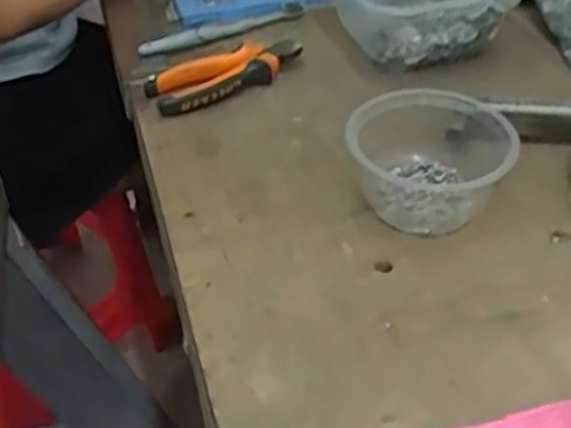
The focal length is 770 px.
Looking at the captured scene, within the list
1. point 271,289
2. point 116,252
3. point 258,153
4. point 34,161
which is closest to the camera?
point 271,289

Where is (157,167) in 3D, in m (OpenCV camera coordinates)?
(-0.100, -0.036, 0.595)

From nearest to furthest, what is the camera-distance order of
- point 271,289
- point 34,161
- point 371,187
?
point 271,289
point 371,187
point 34,161

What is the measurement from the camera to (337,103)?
66.7 centimetres

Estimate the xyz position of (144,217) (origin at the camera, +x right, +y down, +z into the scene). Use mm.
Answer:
(-265, 6, 1436)

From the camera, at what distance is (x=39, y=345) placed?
0.806m

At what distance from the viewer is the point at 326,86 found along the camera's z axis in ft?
2.226

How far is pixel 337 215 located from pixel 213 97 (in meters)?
0.173

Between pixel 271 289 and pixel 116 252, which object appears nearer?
pixel 271 289

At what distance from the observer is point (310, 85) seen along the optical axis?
2.241 feet

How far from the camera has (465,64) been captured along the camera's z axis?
719 mm

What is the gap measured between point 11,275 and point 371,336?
0.373 metres

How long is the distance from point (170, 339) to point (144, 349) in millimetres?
46

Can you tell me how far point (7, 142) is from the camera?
0.929m

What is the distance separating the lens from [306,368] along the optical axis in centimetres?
47.9

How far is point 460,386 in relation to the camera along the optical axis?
470 millimetres

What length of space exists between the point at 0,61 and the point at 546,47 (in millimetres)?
588

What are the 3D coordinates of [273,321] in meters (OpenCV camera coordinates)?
(-0.008, 0.070, 0.503)

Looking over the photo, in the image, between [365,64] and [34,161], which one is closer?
[365,64]

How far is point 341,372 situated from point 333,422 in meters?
0.036

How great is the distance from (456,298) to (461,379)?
0.203ft

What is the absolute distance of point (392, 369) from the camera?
476 mm

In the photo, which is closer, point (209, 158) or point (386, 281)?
point (386, 281)
